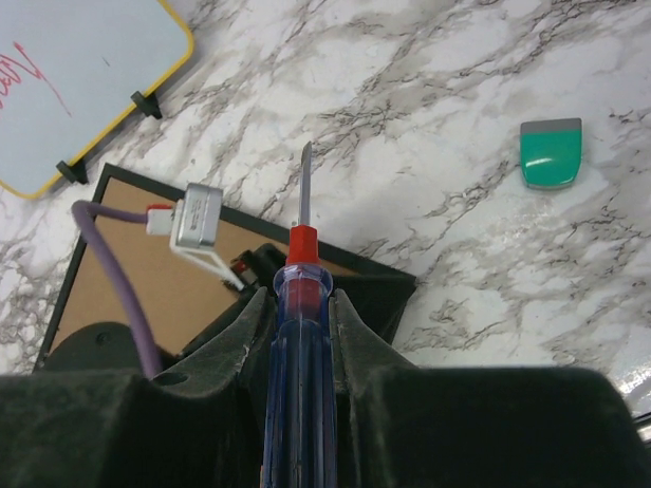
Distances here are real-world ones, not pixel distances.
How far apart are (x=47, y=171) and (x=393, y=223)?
490 millimetres

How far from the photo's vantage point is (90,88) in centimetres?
51.0

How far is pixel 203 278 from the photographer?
0.46 metres

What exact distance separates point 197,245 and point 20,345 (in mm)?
511

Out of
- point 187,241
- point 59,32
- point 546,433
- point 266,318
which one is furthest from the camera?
point 59,32

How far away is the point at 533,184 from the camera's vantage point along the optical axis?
1.064 ft

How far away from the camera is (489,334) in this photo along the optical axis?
338mm

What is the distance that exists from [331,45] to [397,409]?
470 mm

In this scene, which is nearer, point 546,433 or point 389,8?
point 546,433

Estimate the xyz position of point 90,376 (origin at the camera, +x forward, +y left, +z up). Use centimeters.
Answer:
(3.5, 2.0, -1.1)

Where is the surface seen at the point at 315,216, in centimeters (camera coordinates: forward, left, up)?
(42.2, 1.0, 2.8)

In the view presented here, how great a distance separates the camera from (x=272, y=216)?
1.455 ft

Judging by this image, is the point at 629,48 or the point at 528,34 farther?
the point at 528,34

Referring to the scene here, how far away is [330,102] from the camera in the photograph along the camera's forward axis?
1.425 ft

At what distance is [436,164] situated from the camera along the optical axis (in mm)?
377

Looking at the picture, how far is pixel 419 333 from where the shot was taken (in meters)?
0.36

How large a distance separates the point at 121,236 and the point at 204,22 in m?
0.29

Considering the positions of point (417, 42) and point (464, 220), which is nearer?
point (464, 220)

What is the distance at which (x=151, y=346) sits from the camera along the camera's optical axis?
0.20 m

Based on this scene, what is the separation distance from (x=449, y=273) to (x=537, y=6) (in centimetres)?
24.7

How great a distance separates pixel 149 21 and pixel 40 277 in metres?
0.39

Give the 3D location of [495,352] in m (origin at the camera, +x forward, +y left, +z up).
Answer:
(0.334, -0.138, -0.088)

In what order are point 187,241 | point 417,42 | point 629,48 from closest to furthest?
point 187,241 → point 629,48 → point 417,42
